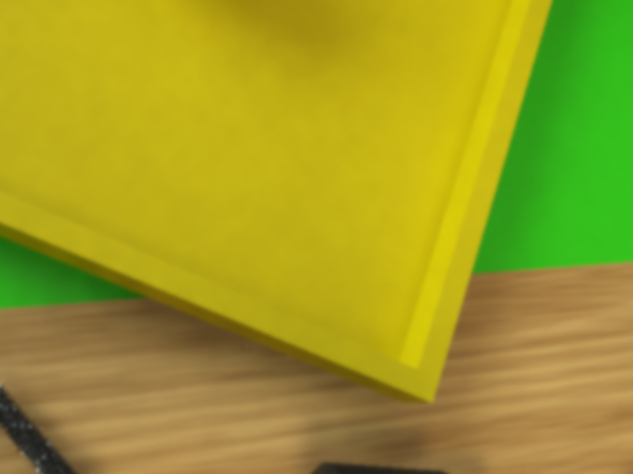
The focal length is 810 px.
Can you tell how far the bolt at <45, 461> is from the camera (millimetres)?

178

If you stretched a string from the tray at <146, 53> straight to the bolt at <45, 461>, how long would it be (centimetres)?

10.7

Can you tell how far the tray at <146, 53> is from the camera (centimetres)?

21.3

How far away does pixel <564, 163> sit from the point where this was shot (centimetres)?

25.6

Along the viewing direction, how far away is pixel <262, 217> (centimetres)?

21.5

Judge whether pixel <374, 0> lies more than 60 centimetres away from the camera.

No.

